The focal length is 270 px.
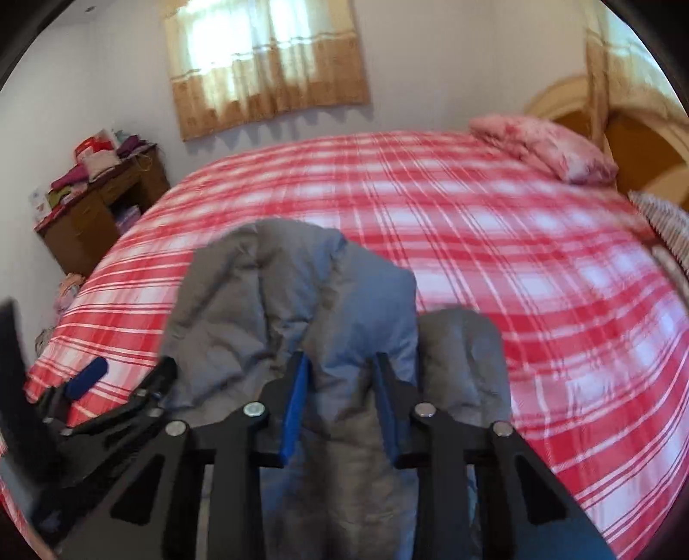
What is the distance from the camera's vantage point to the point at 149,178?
1.68 metres

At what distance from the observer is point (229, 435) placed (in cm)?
6.2

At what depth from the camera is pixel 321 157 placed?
0.81 meters

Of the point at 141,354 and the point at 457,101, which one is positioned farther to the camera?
the point at 457,101

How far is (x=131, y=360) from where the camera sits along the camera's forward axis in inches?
11.76

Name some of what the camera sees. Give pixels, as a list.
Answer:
- jacket [302, 302]
- curved wooden headboard [637, 129]

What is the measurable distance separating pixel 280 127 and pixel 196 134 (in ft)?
2.35

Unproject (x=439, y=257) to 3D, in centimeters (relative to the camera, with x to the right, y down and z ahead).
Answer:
(15.0, -5.3, 36.4)

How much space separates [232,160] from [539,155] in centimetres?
125.1

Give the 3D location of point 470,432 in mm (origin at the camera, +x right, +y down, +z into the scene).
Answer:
(41, 42, 66)

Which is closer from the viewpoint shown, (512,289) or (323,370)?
(323,370)

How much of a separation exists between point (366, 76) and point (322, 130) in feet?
1.86

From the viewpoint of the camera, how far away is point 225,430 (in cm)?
6.4

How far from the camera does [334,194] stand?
56.2 cm

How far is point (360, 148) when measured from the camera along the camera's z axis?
0.85 m

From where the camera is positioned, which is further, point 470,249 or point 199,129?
point 199,129

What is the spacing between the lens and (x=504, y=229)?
40.0 centimetres

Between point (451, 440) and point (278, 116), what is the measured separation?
2211 mm
